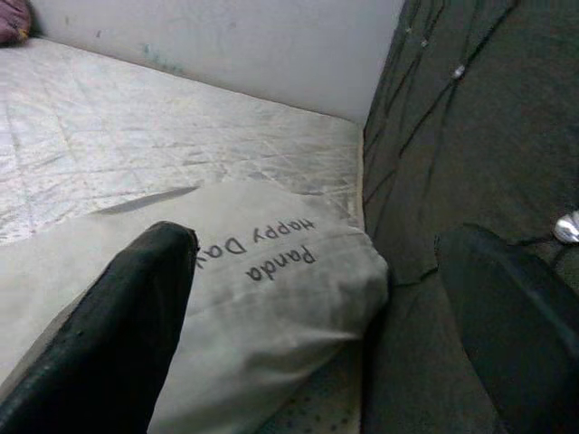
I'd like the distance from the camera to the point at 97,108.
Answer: approx. 37 inches
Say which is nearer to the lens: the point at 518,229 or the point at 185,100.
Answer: the point at 518,229
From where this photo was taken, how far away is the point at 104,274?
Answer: approx. 3 inches
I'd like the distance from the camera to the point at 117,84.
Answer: approx. 43 inches
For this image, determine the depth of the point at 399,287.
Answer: approx. 17 inches
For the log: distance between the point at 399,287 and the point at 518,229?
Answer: approx. 8 inches
